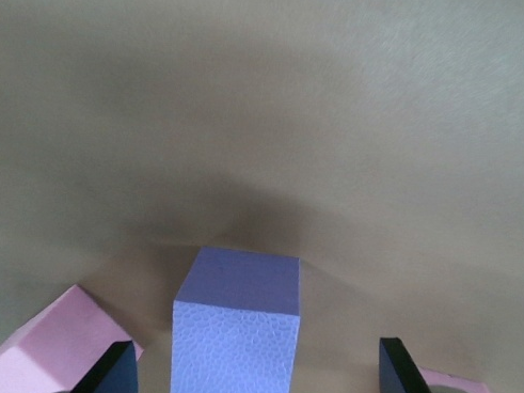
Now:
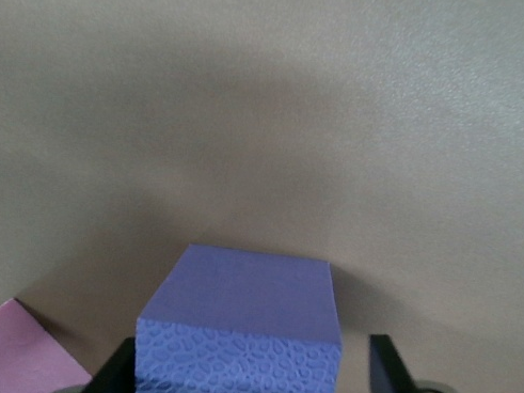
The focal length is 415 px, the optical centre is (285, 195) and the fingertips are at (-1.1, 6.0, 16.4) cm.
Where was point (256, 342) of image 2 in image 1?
[248, 314]
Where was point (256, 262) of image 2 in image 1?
[249, 259]
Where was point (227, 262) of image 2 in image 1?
[229, 260]
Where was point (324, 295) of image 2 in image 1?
[293, 282]
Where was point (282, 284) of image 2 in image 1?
[266, 276]
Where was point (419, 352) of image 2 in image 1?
[366, 321]
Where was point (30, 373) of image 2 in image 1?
[93, 336]
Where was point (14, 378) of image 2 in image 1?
[84, 339]
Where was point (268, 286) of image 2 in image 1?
[256, 278]
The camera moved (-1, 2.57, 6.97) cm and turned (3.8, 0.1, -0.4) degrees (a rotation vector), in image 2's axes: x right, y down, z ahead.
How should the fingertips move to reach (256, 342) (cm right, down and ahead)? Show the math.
Match in image 1: (248, 314)
Lens distortion: small, but the parallax is too slight for a reliable depth
Estimated depth ≈ 12.1 cm
Right of the camera = (x - centre x) * depth / focal length = (256 - 285) * 12.1 / 415 = -0.8 cm
Down from the camera = (y - centre y) * depth / focal length = (342 - 195) * 12.1 / 415 = 4.3 cm
Offset = (right, down, depth) - fingertips = (-0.8, 4.3, 12.1) - (-1.1, 6.0, 16.4) = (0.3, -1.7, -4.3) cm
Is that point where the fingertips would close? no
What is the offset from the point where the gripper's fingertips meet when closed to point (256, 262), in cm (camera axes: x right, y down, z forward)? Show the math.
Match in image 1: (249, 259)
Lens distortion: small
Without the rotation = (249, 259) rotated by (-3.8, -0.1, 0.4) degrees = (247, 287)
Parallax in y = 287 - 262 = 25 px
Pixels from centre = 287 - 195 = 92 px
Depth = (focal length * move down - pixels from centre * move ahead) / parallax = (415 * 2.57 - 92 * 6.97) / 25 = (1066.55 - 641.24) / 25 = 425.31 / 25 = 17.0 cm
Right of the camera = (x - centre x) * depth / focal length = (256 - 285) * 17.0 / 415 = -1.2 cm
Down from the camera = (y - centre y) * depth / focal length = (262 - 195) * 17.0 / 415 = 2.7 cm
Offset = (right, down, depth) - fingertips = (-1.2, 2.7, 17.0) - (-1.1, 6.0, 16.4) = (-0.1, -3.3, 0.6) cm
Is that point where the fingertips would close? no
